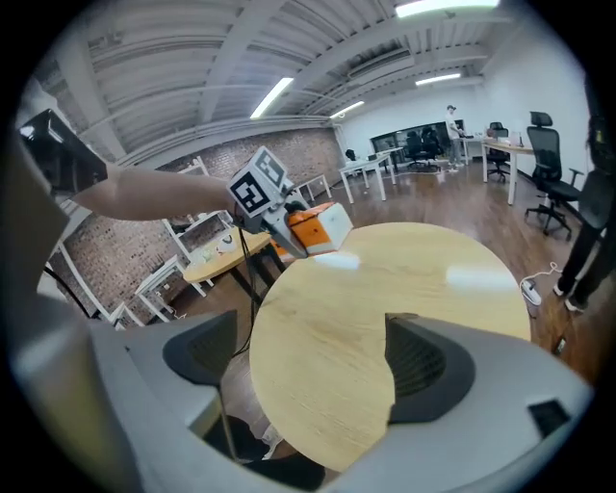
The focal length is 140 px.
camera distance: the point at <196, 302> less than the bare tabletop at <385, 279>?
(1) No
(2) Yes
(1) No
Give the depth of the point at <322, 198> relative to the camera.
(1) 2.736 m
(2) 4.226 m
(2) 4.226 m
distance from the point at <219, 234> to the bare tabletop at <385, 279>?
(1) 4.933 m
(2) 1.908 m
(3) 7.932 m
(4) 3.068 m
(4) 3.068 m
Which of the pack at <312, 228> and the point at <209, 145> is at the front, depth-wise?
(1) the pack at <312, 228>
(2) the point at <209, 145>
(1) the pack at <312, 228>
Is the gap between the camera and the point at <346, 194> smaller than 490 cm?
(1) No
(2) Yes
(2) Yes
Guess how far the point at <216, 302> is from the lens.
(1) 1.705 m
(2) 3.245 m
(1) 1.705 m
